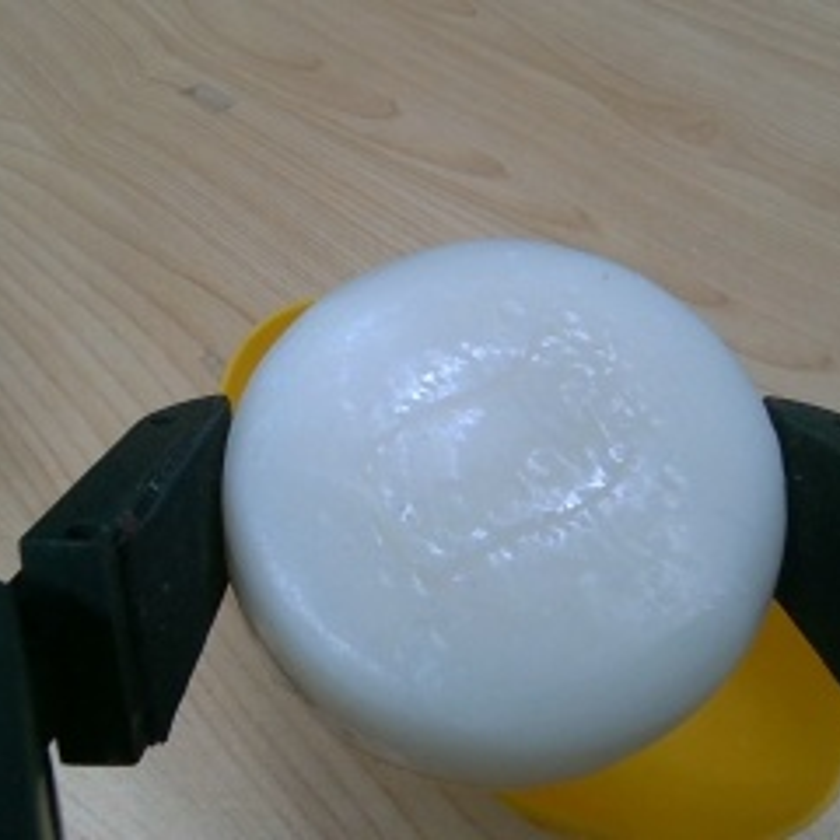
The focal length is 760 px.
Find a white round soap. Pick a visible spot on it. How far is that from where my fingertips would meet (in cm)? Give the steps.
Where the fingertips would meet: pixel (489, 464), depth ~ 11.2 cm
White round soap: pixel (505, 495), depth ~ 7.8 cm
Ahead = object depth - fingertip depth = 7.8 - 11.2 = -3.4 cm
Right of the fingertips ~ -0.1 cm
Down from the fingertips ~ 0.1 cm
Total distance = sqrt(ahead**2 + right**2 + down**2) = sqrt((-3.4)**2 + (-0.1)**2 + 0.1**2) = 3.4 cm
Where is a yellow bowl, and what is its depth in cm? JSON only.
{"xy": [736, 778], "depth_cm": 11.6}
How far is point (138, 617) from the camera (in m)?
0.07
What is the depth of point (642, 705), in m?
0.07
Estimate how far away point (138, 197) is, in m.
0.26
